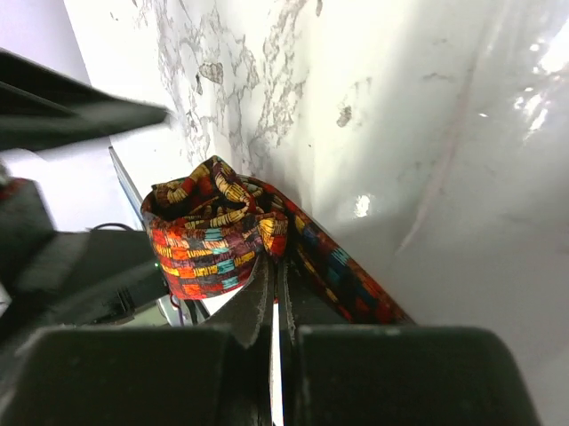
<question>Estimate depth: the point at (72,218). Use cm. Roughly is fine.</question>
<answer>That's 74 centimeters.</answer>
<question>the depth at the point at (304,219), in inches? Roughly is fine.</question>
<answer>Close to 5 inches.</answer>
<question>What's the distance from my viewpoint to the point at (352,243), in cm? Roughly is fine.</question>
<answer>Approximately 11 centimeters.</answer>
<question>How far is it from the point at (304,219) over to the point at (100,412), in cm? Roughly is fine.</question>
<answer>It comes to 10 centimeters.</answer>
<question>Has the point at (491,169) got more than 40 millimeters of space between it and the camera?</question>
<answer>yes</answer>
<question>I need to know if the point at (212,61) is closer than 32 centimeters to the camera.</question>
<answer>yes</answer>
